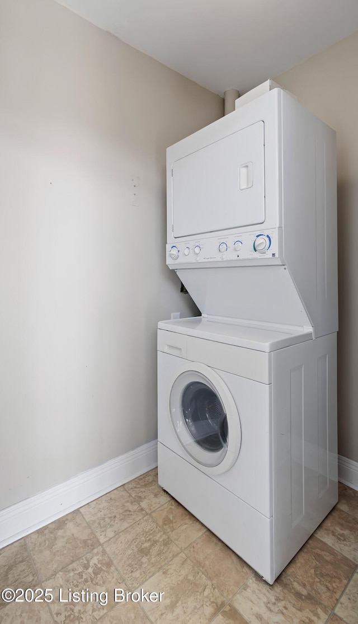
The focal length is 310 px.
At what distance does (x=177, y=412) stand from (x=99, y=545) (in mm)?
685

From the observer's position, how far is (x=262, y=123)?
1.25 m

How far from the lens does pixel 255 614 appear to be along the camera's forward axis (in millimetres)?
1138

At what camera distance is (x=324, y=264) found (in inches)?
59.2

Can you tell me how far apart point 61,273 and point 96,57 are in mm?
1181

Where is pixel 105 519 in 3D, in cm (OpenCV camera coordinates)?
(-38, 106, 160)

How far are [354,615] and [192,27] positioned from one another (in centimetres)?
275

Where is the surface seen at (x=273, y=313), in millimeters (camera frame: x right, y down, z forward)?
(449, 8, 1481)

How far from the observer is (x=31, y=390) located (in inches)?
60.9

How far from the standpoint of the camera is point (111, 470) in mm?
1833

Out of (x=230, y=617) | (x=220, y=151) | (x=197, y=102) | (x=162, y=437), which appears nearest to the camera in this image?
(x=230, y=617)

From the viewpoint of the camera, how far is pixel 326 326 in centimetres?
153

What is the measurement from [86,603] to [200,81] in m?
2.93

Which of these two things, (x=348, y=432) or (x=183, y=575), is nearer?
(x=183, y=575)

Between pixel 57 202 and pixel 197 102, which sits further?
pixel 197 102

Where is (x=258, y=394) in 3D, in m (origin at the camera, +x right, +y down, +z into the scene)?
(0.31, 0.32, 1.21)

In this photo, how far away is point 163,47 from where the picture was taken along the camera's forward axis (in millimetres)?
1852

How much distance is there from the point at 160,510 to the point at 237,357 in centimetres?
100

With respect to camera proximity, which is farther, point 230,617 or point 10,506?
point 10,506

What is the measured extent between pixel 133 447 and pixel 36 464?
1.92 ft

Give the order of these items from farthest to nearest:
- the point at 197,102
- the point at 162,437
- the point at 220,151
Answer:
the point at 197,102 → the point at 162,437 → the point at 220,151

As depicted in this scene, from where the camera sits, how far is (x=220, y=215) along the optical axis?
57.1 inches

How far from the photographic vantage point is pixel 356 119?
1745 mm
